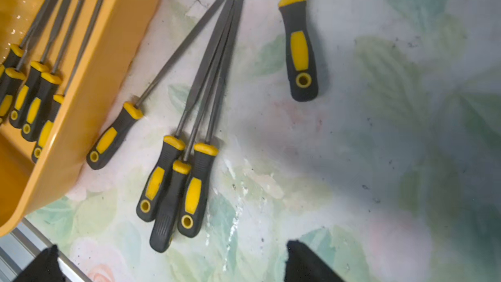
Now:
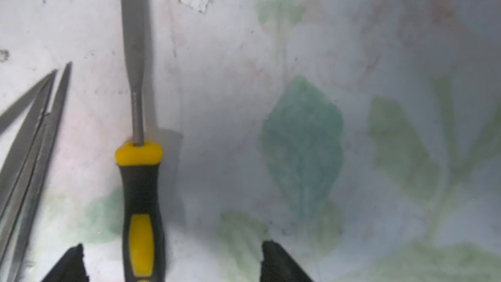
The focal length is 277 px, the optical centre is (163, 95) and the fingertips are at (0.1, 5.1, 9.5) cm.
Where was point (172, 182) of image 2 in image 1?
[315, 23]
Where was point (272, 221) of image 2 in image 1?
[398, 38]
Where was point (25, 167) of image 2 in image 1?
[225, 29]
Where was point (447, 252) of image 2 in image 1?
out of view
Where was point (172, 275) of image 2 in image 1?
[322, 91]
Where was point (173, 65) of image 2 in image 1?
out of view
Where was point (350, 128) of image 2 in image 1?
out of view
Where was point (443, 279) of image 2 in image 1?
out of view
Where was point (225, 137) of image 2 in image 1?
out of view
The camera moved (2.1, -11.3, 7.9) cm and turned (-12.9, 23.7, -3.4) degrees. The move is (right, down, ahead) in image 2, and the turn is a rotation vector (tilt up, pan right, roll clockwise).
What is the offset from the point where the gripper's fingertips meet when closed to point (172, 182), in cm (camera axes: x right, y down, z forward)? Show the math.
Same point in image 1: (315, 23)
Lens distortion: small
Without the rotation = (315, 23) rotated by (12.9, -23.7, 3.4) degrees = (199, -29)
Parallax in y = -29 − 182 = -211 px
Pixels from centre = -29 − 95 = -124 px
Depth = (focal length × move down − pixels from centre × move ahead) ÷ parallax = (277 × (-11.3) − (-124) × 7.9) ÷ (-211) = (-3130.1 − (-979.6)) ÷ (-211) = -2150.5 ÷ (-211) = 10.2 cm
Right of the camera ≈ 0.3 cm
Down from the camera ≈ 3.0 cm
Offset = (right, down, depth) − fingertips = (0.3, 3.0, 10.2) − (0.1, 5.1, 9.5) = (0.2, -2.1, 0.7) cm
Between the fingers? no
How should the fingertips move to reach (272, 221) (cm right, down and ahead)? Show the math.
Same point in image 1: (398, 38)
Lens distortion: small
Without the rotation = (398, 38) rotated by (12.9, -23.7, 3.4) degrees = (257, -2)
Parallax in y = -2 − 221 = -223 px
Pixels from centre = -2 − 95 = -97 px
Depth = (focal length × move down − pixels from centre × move ahead) ÷ parallax = (277 × (-11.3) − (-97) × 7.9) ÷ (-223) = (-3130.1 − (-766.3)) ÷ (-223) = -2363.8 ÷ (-223) = 10.6 cm
Right of the camera ≈ 4.2 cm
Down from the camera ≈ 4.5 cm
Offset = (right, down, depth) − fingertips = (4.2, 4.5, 10.6) − (0.1, 5.1, 9.5) = (4.1, -0.6, 1.1) cm
Between the fingers? maybe
